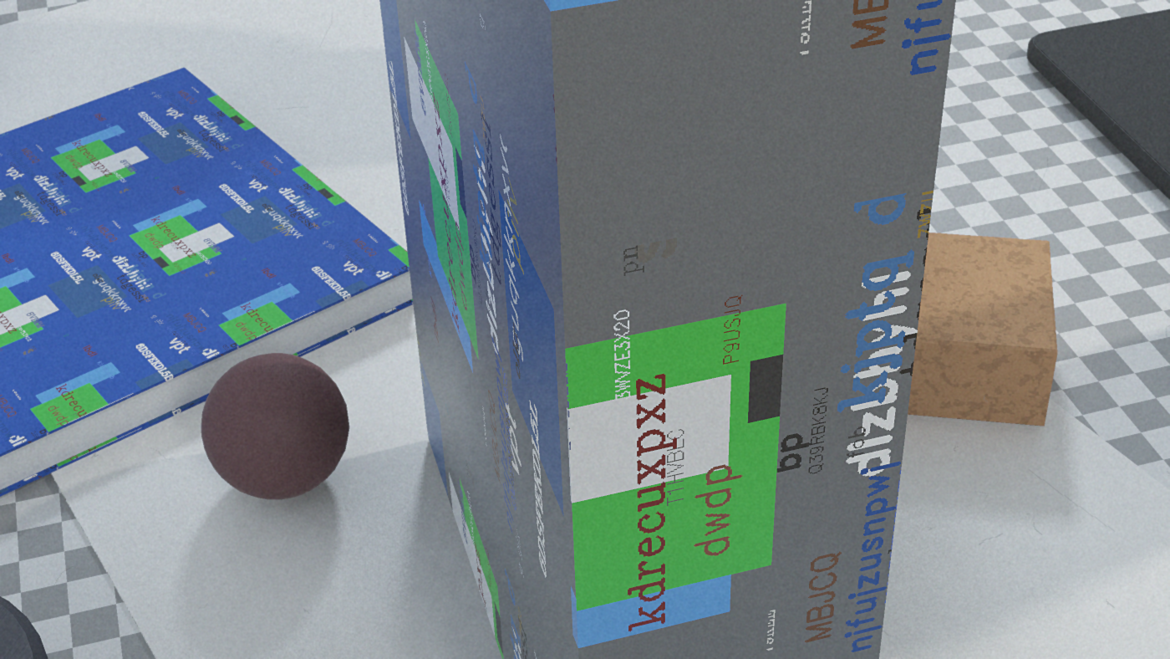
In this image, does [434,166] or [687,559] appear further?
[434,166]

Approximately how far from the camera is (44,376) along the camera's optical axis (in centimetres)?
50.5

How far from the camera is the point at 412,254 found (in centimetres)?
44.9

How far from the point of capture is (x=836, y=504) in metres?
0.32

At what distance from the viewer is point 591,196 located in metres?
0.26

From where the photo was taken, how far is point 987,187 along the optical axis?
595 mm

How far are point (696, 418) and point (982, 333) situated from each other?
212 mm

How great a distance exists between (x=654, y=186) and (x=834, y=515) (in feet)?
0.28

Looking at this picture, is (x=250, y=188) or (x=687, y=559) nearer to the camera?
(x=687, y=559)

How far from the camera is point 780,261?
0.28 metres

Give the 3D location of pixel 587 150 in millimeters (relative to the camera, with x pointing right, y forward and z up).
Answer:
(0, 256, 26)

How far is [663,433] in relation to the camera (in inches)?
11.62

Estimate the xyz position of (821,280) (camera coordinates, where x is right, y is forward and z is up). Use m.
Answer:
(0.039, 0.285, 0.008)

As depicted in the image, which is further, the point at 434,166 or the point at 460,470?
the point at 460,470

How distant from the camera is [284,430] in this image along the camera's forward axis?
0.46m

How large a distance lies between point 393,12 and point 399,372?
155 millimetres

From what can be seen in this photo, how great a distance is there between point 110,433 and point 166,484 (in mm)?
27
